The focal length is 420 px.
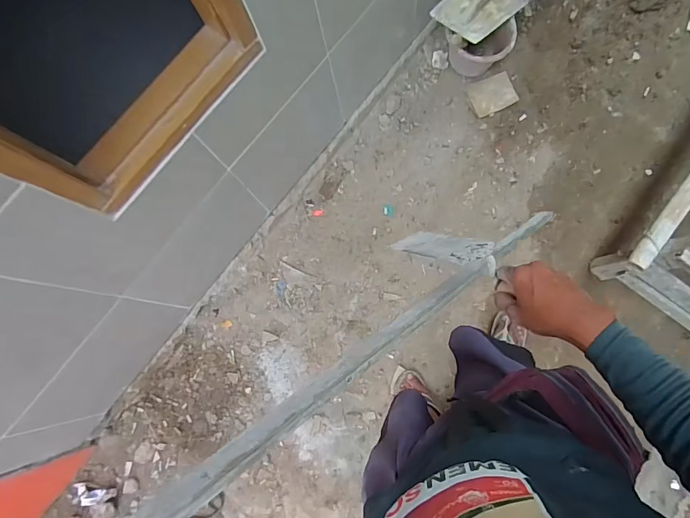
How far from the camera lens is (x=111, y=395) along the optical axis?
1363 mm

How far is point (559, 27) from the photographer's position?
1504 millimetres

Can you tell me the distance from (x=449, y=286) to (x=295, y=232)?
0.946 meters

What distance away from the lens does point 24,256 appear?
809mm

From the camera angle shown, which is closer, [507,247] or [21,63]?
[507,247]

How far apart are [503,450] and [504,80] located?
143.3 centimetres

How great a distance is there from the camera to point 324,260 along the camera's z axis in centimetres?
149.2

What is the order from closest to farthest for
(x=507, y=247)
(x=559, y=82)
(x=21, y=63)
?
1. (x=507, y=247)
2. (x=21, y=63)
3. (x=559, y=82)

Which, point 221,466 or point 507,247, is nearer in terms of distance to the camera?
point 221,466

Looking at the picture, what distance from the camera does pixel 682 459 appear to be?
1.143 ft

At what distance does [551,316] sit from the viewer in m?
0.437

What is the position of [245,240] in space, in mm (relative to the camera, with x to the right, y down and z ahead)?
(-305, -55, 1406)

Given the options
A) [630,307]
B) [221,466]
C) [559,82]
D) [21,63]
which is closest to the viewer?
[221,466]

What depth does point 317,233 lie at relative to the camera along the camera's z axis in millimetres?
1501

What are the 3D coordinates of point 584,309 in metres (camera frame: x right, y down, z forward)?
(0.257, 0.053, 0.418)

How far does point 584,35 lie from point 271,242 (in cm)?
136.8

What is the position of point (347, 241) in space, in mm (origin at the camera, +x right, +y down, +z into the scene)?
(21, -57, 1482)

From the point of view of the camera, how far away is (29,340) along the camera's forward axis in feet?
3.069

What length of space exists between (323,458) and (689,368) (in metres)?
1.267

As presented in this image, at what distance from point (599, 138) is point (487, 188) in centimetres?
44.4

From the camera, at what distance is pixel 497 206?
1450 mm

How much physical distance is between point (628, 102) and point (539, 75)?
0.338 m
